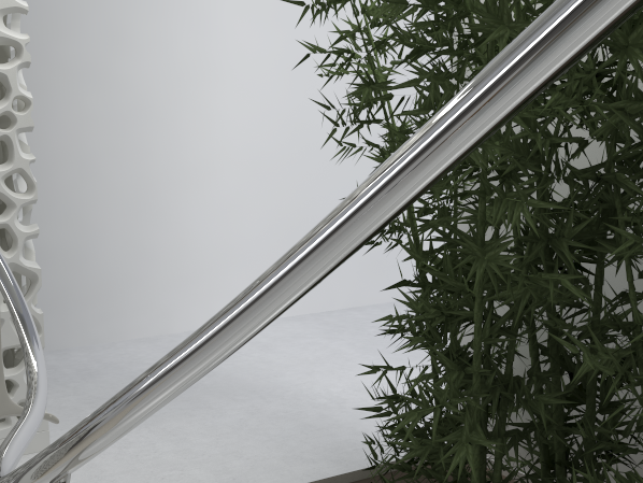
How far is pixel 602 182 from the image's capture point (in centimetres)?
263

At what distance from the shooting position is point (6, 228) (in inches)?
189

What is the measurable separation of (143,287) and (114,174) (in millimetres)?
895

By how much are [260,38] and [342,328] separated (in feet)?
7.99

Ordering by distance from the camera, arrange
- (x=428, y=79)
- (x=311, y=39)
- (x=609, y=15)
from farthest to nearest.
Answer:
(x=311, y=39) > (x=428, y=79) > (x=609, y=15)

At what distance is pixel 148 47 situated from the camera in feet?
24.0

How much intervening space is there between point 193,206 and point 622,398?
457 centimetres

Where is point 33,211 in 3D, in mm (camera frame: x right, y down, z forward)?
(-2056, -223, 7047)

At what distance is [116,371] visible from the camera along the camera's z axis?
6.50 metres

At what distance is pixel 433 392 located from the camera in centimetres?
269

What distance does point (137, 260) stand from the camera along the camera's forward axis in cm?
744

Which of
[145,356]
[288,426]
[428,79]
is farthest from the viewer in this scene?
[145,356]

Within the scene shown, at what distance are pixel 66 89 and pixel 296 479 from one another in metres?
3.87

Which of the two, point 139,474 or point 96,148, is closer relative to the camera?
point 139,474

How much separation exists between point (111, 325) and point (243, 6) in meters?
2.70

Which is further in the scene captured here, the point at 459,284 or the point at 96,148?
the point at 96,148

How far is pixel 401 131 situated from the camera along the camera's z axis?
3759 millimetres

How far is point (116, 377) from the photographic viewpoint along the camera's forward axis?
6355 mm

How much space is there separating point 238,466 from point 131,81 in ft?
12.1

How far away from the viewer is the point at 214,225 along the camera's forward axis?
304 inches

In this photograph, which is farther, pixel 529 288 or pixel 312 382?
pixel 312 382

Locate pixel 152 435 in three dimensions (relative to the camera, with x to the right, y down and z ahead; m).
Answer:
(-0.87, 1.00, 5.12)

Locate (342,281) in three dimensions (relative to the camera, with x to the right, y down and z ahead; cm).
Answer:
(19, 34, 833)
